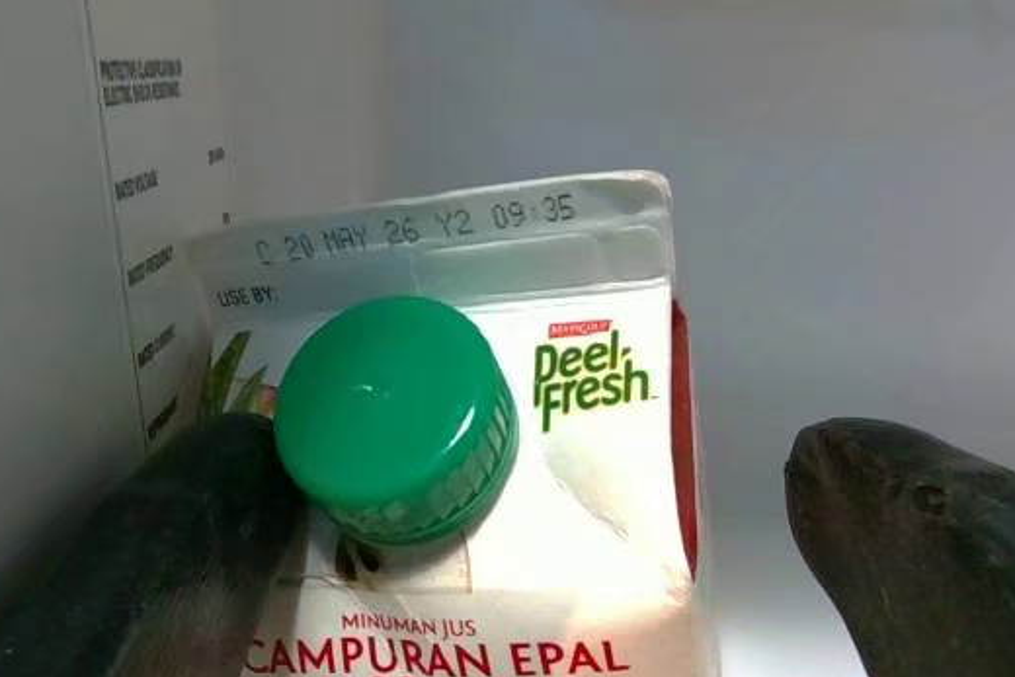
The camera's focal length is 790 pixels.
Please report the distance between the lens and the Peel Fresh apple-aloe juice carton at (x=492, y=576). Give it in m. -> 0.087 m.
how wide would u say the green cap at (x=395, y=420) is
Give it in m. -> 0.025 m.
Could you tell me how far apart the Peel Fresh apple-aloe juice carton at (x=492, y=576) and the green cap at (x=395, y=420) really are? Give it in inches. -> 0.8 in.
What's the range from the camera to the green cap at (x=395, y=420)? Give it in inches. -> 3.2 in.
